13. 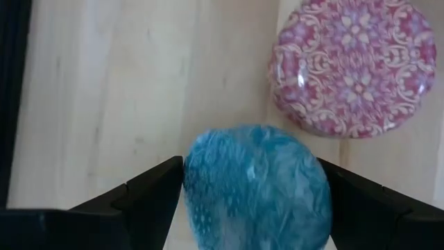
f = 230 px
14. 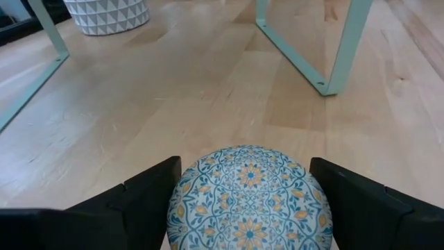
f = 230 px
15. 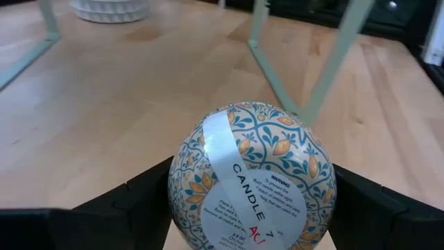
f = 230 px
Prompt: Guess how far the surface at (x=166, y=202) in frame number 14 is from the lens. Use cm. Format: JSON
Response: {"estimate_cm": 8.5}

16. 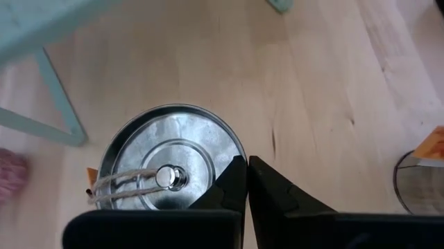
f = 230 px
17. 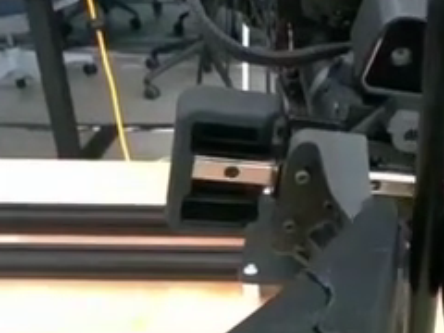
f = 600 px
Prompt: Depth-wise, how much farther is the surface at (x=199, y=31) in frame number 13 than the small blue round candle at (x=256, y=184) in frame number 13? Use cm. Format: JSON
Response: {"estimate_cm": 4.9}

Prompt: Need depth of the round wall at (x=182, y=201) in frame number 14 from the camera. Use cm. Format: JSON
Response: {"estimate_cm": 7.7}

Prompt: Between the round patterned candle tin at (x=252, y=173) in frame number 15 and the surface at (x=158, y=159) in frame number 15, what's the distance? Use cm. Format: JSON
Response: {"estimate_cm": 12.4}

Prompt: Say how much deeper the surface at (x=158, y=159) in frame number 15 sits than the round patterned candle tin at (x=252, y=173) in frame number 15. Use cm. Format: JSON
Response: {"estimate_cm": 10.7}

